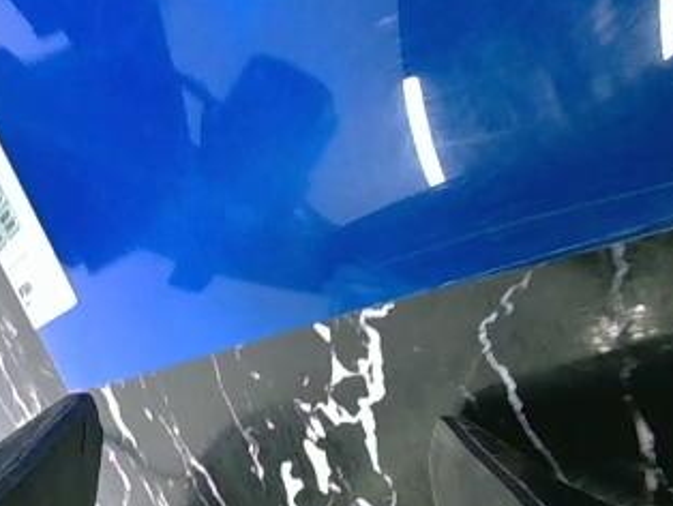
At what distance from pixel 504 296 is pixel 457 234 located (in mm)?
12

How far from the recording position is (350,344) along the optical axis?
0.538 ft

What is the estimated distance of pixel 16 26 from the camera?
19.1cm

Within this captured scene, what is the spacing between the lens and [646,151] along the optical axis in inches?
3.89

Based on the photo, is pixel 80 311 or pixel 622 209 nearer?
pixel 622 209

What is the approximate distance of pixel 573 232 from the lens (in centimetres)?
11.1

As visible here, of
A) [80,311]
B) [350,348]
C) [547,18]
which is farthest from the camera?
[80,311]

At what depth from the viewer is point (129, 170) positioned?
181mm

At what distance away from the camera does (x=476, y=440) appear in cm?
12.5

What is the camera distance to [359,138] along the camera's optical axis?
5.15 inches

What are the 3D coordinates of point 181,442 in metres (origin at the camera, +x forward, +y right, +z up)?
(0.257, -0.049, -0.060)

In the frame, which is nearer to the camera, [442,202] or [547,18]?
[547,18]

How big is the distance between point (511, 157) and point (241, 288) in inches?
2.97

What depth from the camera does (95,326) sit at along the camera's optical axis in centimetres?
22.5

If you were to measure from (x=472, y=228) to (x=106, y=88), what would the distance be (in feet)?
0.297

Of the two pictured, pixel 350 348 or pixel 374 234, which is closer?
pixel 374 234

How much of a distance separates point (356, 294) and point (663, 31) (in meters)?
0.071

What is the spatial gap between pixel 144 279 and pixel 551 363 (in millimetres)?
105

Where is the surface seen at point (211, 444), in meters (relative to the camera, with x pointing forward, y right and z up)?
(0.239, -0.037, -0.056)

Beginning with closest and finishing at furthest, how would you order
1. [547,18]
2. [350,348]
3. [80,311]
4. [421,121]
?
1. [547,18]
2. [421,121]
3. [350,348]
4. [80,311]

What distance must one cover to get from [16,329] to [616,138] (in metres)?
0.305

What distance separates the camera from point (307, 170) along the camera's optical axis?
143mm

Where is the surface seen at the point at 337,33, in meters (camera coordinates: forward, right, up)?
(0.125, 0.000, 0.032)
